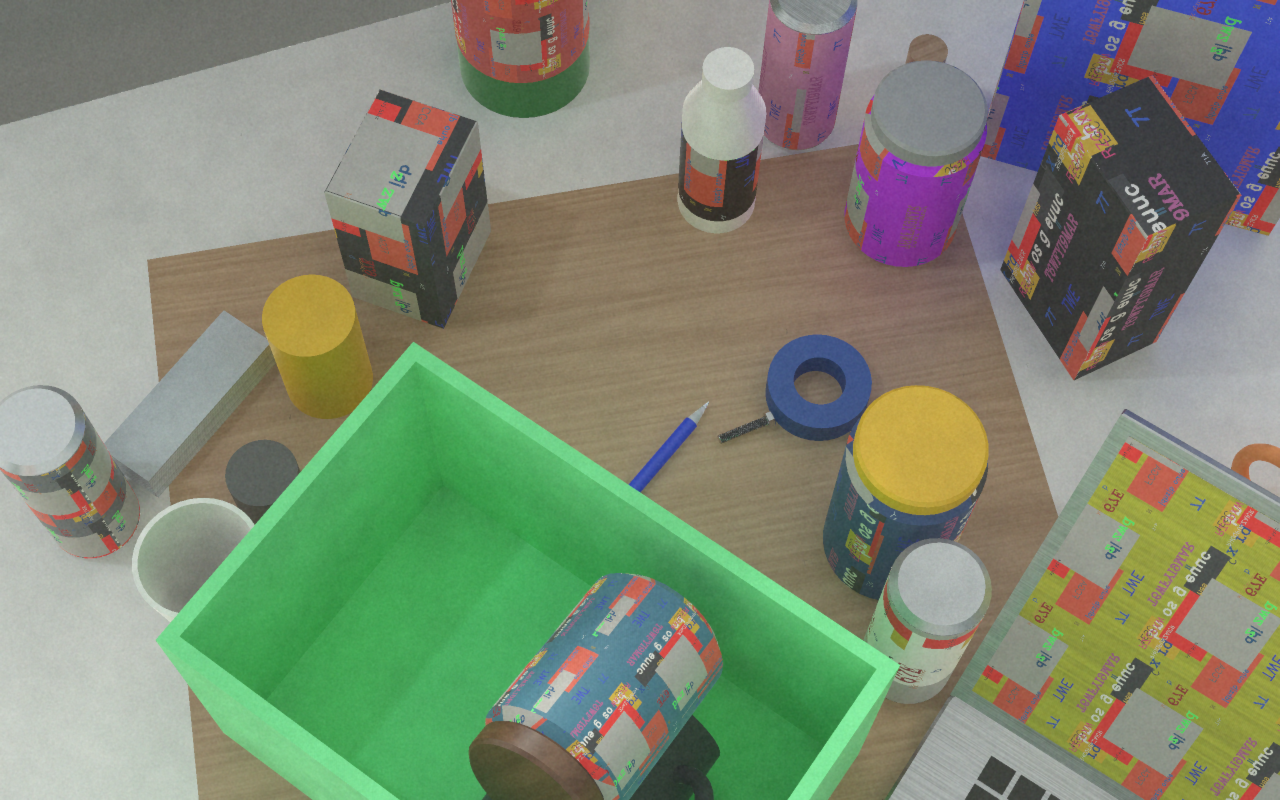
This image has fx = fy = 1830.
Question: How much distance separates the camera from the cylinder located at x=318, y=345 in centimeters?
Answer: roughly 105.2 cm

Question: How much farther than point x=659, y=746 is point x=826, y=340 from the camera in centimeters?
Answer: roughly 24.6 cm

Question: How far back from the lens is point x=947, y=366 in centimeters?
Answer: roughly 114.6 cm

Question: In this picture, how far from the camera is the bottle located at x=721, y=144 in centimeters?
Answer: roughly 109.3 cm

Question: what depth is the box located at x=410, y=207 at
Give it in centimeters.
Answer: roughly 104.4 cm

